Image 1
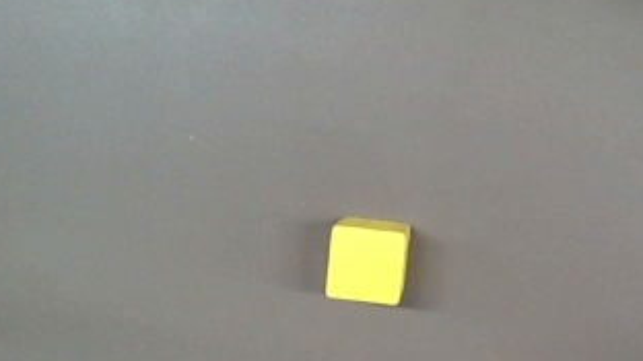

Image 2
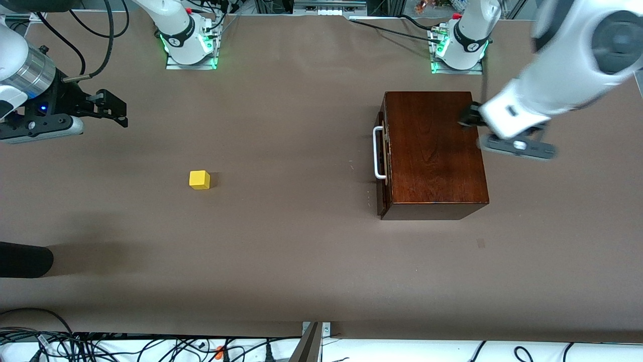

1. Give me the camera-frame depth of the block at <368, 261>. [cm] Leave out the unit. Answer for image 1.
53.0
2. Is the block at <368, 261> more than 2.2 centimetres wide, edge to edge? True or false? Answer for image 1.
True.
